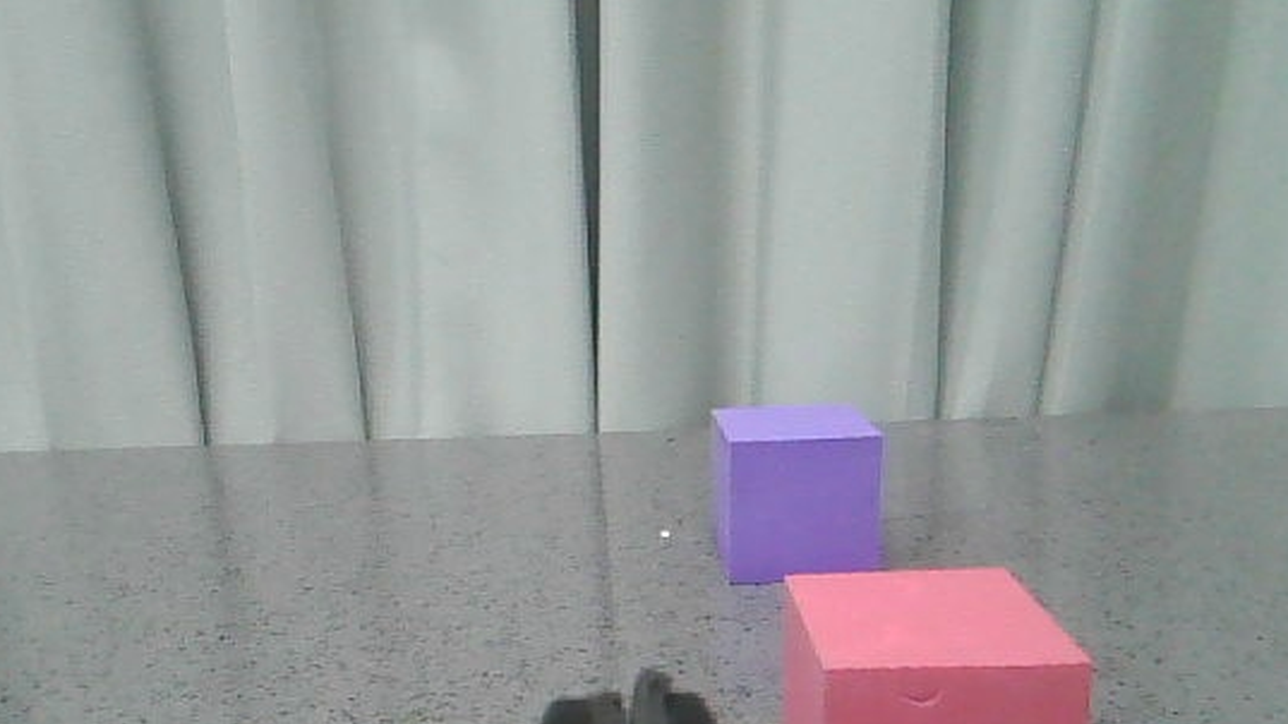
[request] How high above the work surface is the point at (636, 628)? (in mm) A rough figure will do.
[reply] 0 millimeters.
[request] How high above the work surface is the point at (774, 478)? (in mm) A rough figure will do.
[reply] 43 millimeters.
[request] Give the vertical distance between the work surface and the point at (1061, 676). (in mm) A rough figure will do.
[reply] 57 millimeters.
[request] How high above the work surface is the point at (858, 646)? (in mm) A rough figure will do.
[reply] 60 millimeters.
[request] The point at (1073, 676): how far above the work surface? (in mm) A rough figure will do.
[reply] 57 millimeters.
